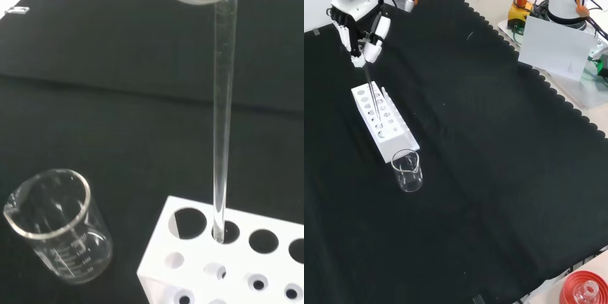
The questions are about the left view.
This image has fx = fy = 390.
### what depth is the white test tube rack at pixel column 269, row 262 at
Roughly 11.1 in

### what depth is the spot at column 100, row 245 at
Roughly 14.5 in

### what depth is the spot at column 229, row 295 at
Roughly 10.7 in

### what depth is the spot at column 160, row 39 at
Roughly 25.3 in

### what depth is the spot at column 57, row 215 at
Roughly 15.2 in

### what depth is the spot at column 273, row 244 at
Roughly 11.8 in

